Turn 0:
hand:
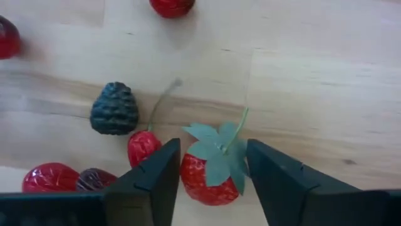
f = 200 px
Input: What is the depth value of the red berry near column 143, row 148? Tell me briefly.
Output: It's 10.3cm away.
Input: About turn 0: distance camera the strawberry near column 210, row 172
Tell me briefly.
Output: 10.4cm or so.
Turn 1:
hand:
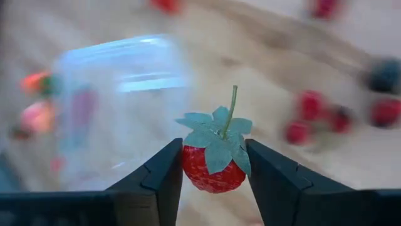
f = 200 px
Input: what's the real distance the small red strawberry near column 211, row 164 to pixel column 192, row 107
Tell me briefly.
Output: Straight line: 15.8cm.
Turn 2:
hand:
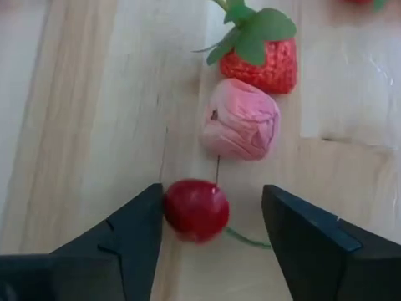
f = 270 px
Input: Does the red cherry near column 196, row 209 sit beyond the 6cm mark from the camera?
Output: Yes.
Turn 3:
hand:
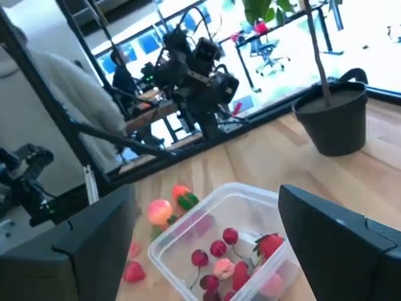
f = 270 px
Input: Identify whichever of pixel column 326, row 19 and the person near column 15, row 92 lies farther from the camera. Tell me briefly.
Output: Pixel column 326, row 19 sits farther back.
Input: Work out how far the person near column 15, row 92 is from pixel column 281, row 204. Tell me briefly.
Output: Around 99.0cm.
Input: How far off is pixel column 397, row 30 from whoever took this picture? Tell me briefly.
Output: I'd say 397.4cm.
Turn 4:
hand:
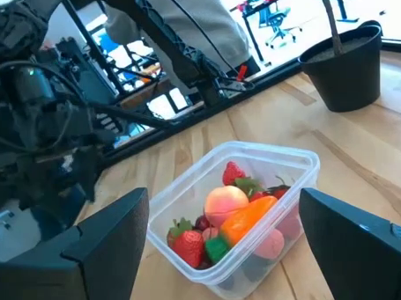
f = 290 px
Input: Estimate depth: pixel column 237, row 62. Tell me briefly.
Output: Depth: 91.4cm.
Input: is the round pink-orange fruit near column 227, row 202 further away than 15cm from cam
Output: Yes.
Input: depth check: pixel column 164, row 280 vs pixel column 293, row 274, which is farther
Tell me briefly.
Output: The farther one is pixel column 164, row 280.
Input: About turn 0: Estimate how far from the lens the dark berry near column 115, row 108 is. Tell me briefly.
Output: Roughly 10.1cm.
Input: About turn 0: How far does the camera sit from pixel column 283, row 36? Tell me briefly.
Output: Somewhere near 11.1cm.
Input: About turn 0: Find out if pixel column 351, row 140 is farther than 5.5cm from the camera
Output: Yes.
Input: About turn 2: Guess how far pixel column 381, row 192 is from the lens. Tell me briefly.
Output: It's about 12.3cm away.
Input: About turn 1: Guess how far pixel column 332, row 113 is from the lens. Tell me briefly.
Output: I'd estimate 18.6cm.
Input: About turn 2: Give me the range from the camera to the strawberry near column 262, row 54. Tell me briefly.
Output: That's 9.9cm.
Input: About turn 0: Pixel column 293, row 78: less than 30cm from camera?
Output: Yes.
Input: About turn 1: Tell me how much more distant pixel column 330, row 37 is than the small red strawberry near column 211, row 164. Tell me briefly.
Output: 9.1cm more distance.
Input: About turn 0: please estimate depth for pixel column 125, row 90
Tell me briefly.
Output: The depth is 10.7cm.
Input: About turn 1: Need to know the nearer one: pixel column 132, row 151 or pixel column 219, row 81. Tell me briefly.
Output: That would be pixel column 219, row 81.
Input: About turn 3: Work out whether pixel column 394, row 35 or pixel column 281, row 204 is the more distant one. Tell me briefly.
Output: Pixel column 394, row 35 is further.
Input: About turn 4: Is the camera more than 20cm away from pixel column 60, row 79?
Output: Yes.
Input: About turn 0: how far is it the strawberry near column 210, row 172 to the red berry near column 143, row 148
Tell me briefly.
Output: It's about 3.6cm.
